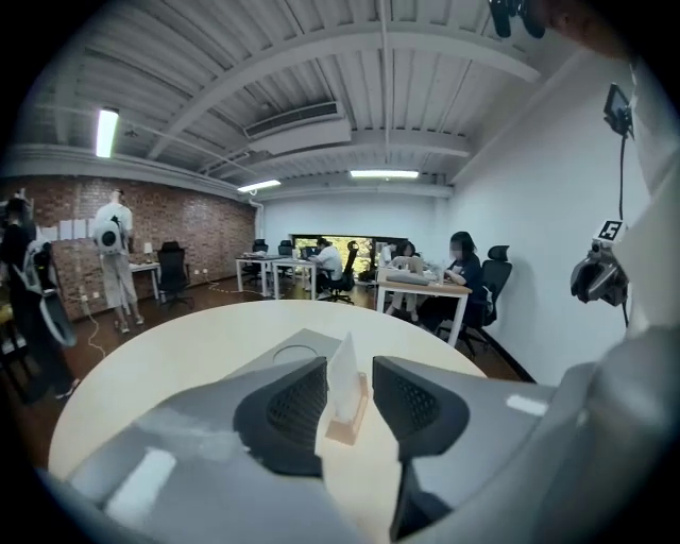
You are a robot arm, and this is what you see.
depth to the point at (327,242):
253 cm
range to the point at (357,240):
409 cm
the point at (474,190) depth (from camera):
187 cm
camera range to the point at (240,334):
41 cm
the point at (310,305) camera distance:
67 cm
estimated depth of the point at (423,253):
362 cm
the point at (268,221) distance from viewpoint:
449 cm
